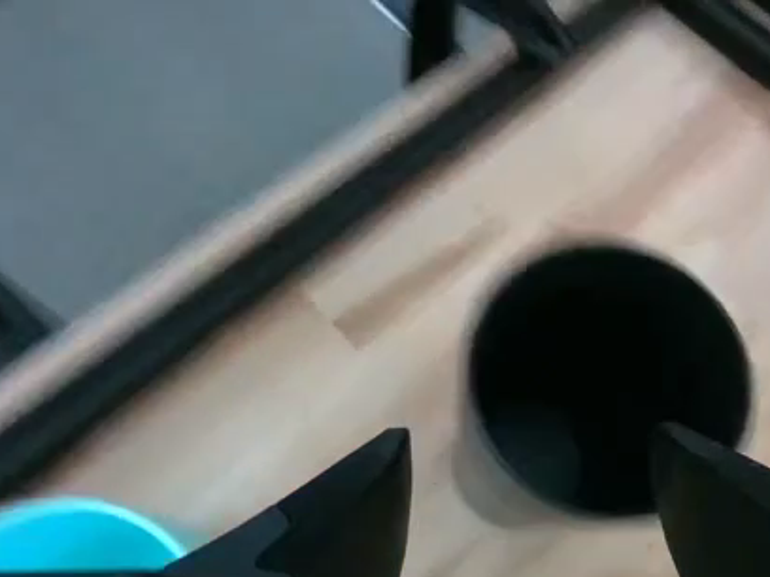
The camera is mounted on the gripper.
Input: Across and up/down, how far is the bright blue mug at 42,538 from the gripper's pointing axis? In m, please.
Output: You'd move 0.128 m to the left and 0.051 m down.
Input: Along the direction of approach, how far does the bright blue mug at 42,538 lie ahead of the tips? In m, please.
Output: The bright blue mug at 42,538 is 0.040 m ahead.
